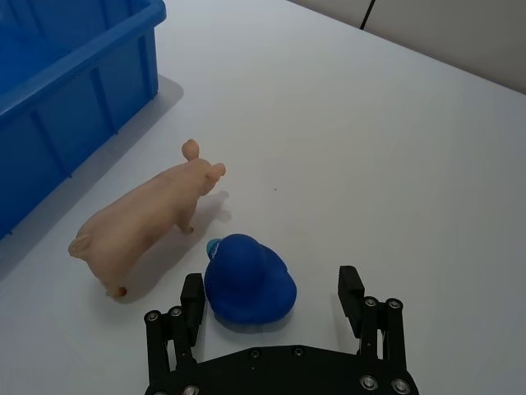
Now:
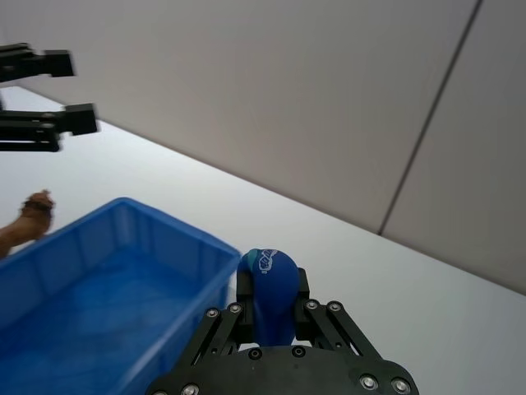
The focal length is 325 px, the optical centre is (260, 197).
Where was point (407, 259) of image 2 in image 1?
[394, 54]
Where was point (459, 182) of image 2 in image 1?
out of view
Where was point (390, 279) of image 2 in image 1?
[373, 74]
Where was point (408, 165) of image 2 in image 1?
out of view
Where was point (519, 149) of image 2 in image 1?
out of view
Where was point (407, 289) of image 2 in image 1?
[392, 84]
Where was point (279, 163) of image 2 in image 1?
out of view
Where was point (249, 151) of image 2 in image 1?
out of view
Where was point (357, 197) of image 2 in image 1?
out of view
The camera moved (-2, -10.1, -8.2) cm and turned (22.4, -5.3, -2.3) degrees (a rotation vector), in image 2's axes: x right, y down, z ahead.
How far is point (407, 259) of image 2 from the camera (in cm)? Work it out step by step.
Same point in image 1: (394, 54)
Lens distortion: small
Corrected for the turn = (394, 54) rotated by (-22.4, 5.3, 2.3) degrees = (421, 192)
Disparity in y = 192 - 259 = -67 px
Pixels from centre = 192 - 197 = -5 px
Depth = (focal length · move down - pixels from centre · move ahead) / disparity = (325 · (-10.1) - (-5) · (-8.2)) / (-67) = (-3282.5 - 41) / (-67) = -3323.5 / (-67) = 49.6 cm
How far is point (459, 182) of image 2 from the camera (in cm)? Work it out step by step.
Same point in image 1: out of view, so can't triangulate
Depth by eye ≈ 44.4 cm
